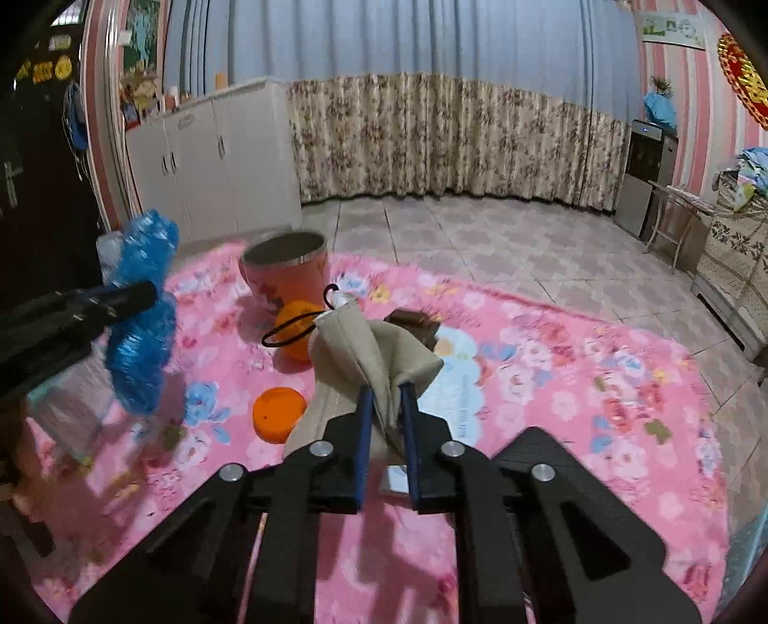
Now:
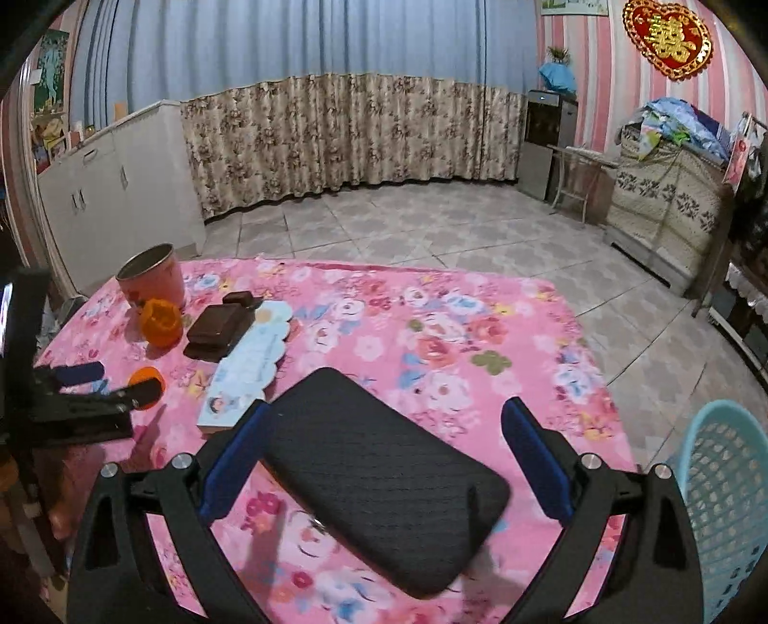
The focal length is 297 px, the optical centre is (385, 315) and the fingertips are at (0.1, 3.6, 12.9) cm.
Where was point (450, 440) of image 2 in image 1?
[633, 509]
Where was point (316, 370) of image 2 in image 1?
[524, 429]
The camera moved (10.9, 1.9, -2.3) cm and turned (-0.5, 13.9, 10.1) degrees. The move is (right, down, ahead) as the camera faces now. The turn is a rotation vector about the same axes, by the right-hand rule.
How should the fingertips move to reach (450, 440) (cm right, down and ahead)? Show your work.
Same point in image 1: (633, 509)
Lens distortion: too large to triangulate
Depth ≈ 17.2 cm
Right of the camera ≈ 4.1 cm
Down from the camera ≈ 7.9 cm
Offset = (right, down, depth) − fingertips = (4.1, 7.9, 17.2) − (0.1, 3.6, 12.9) = (4.0, 4.3, 4.3) cm
Between the fingers? no
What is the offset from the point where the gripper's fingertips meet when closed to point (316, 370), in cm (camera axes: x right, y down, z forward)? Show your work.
Same point in image 1: (524, 429)
Lens distortion: too large to triangulate
Depth ≈ 20.5 cm
Right of the camera ≈ -4.9 cm
Down from the camera ≈ 3.9 cm
Offset = (right, down, depth) − fingertips = (-4.9, 3.9, 20.5) − (0.1, 3.6, 12.9) = (-5.0, 0.3, 7.6) cm
Between the fingers? no
